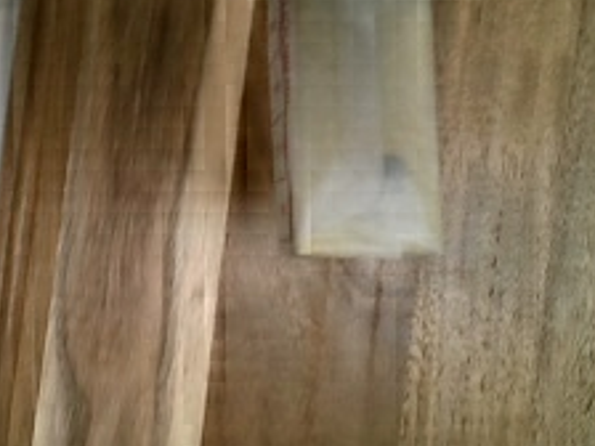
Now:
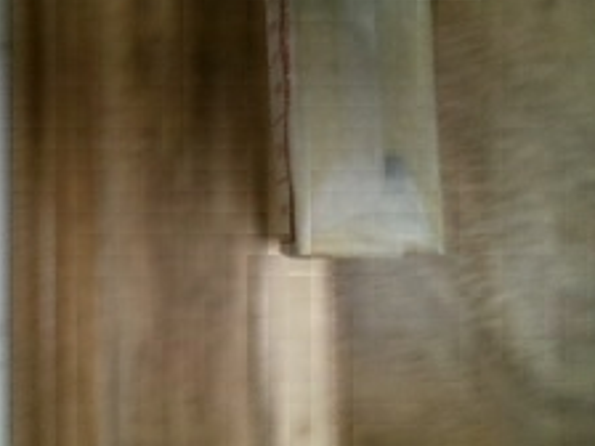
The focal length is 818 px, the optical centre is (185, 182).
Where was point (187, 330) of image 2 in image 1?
[129, 220]
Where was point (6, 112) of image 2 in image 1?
[12, 48]
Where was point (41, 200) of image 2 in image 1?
[31, 114]
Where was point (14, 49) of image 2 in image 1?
out of view
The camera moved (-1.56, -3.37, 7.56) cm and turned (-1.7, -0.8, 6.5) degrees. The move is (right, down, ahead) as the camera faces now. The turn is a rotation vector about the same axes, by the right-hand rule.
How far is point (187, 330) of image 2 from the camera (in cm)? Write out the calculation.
Match in image 1: (129, 220)
Lens distortion: small
Corrected for the turn = (129, 220) rotated by (1.7, 0.8, -6.5) degrees = (144, 201)
Disparity in y = 201 - 330 = -129 px
Pixels from centre = 201 - 182 = 19 px
Depth = (focal length * move down - pixels from centre * move ahead) / disparity = (818 * (-3.37) - 19 * 7.56) / (-129) = (-2756.66 - 143.64) / (-129) = -2900.3 / (-129) = 22.5 cm
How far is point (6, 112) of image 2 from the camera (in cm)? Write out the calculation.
Match in image 1: (12, 48)
Lens distortion: small
Corrected for the turn = (12, 48) rotated by (1.7, 0.8, -6.5) degrees = (8, 43)
Disparity in y = 43 - 112 = -69 px
Pixels from centre = 43 - 182 = -139 px
Depth = (focal length * move down - pixels from centre * move ahead) / disparity = (818 * (-3.37) - (-139) * 7.56) / (-69) = (-2756.66 - (-1050.84)) / (-69) = -1705.82 / (-69) = 24.7 cm
